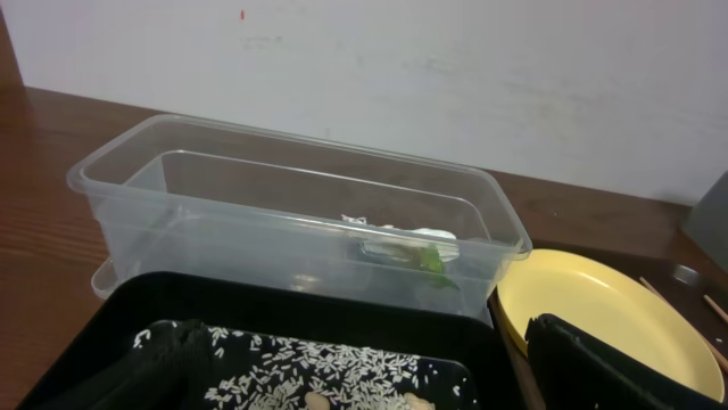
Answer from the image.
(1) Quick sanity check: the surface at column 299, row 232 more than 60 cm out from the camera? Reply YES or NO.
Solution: NO
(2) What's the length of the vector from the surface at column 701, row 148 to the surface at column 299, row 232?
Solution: roughly 68.9 cm
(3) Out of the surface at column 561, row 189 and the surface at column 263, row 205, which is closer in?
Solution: the surface at column 263, row 205
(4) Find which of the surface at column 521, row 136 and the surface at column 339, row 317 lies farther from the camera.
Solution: the surface at column 521, row 136
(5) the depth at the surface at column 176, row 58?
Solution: roughly 54.2 cm
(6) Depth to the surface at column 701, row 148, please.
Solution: roughly 59.1 cm
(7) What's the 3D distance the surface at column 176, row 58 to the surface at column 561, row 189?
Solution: roughly 63.5 cm
